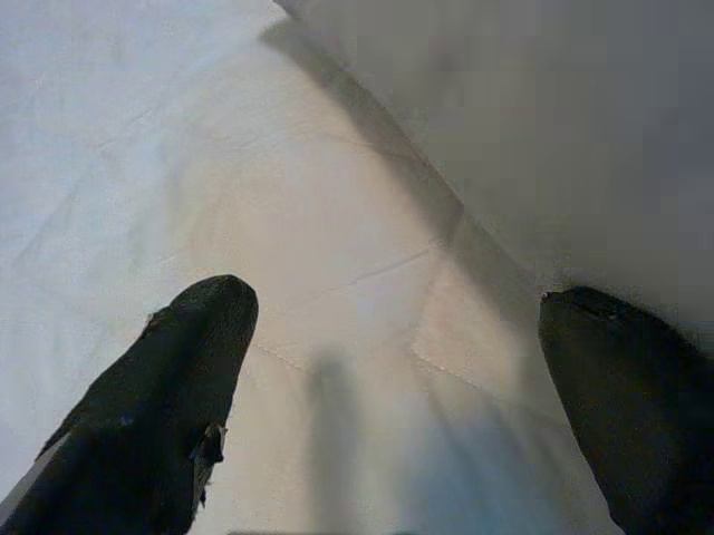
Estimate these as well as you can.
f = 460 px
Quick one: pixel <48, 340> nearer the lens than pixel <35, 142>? Yes
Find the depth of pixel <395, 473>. 6.6in
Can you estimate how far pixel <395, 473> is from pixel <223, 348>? 4.3in
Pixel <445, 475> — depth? 6.4in
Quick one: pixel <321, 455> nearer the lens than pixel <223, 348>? No
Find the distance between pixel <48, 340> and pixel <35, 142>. 6.4in
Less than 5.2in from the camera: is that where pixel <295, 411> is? No
